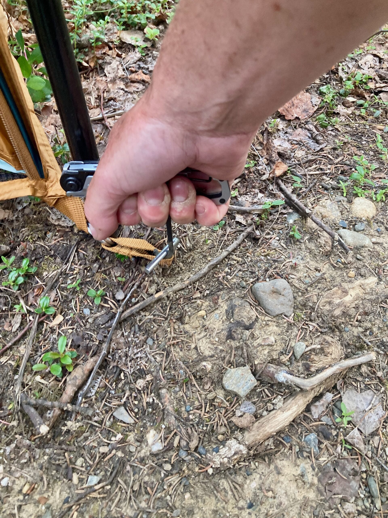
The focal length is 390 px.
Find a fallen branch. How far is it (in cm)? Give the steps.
Location: (189, 280)
Edge pixels: (120, 321), (253, 228)
Size in pixels = sqrt((253 - 120)**2 + (321 - 228)**2) = 162 px
True size ~ 13.4 cm
Distance = focal length * true size / size in pixels = 390 * 13.4 / 162 = 32.3 cm
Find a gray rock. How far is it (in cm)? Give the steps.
Location: (274, 297)
Edge pixels: (254, 284), (293, 309)
Size in pixels = sqrt((293 - 254)**2 + (309 - 284)**2) = 46 px
True size ~ 3.8 cm
Distance = focal length * true size / size in pixels = 390 * 3.8 / 46 = 32.2 cm
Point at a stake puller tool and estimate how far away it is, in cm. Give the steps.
Location: (200, 181)
Edge pixels: (60, 184), (223, 203)
Size in pixels = sqrt((223 - 60)**2 + (203 - 184)**2) = 164 px
True size ~ 10.6 cm
Distance = focal length * true size / size in pixels = 390 * 10.6 / 164 = 25.2 cm
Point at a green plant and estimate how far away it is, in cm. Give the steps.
Location: (59, 356)
Edge pixels: (32, 370), (74, 350)
Size in pixels = sqrt((74 - 32)**2 + (370 - 350)**2) = 47 px
True size ~ 3.3 cm
Distance = focal length * true size / size in pixels = 390 * 3.3 / 47 = 27.4 cm
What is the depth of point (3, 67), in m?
0.263
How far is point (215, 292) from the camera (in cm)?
32.1
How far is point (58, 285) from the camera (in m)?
0.318
